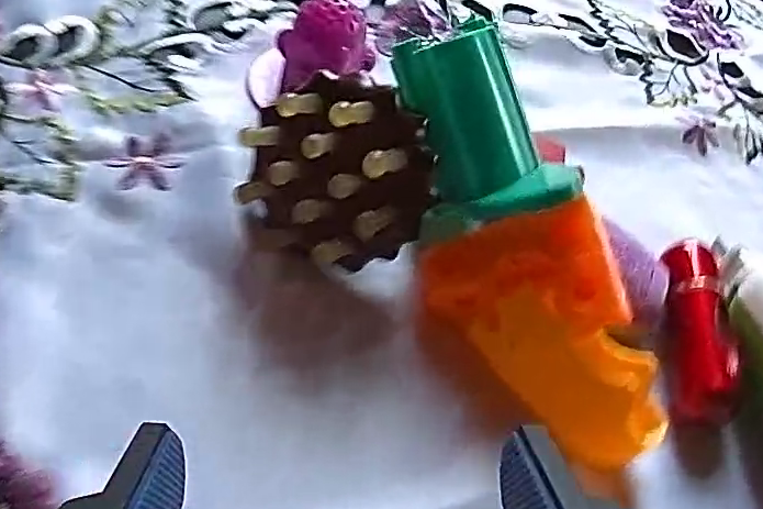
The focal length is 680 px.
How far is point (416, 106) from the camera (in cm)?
20.6
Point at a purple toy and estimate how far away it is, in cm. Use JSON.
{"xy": [323, 36], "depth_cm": 24.4}
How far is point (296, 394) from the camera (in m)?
0.20
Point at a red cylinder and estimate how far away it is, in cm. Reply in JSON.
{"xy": [697, 329], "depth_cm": 21.3}
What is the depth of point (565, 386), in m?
0.19
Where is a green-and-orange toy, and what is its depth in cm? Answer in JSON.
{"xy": [509, 236], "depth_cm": 20.1}
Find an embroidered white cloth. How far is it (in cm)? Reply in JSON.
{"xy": [311, 477], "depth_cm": 18.4}
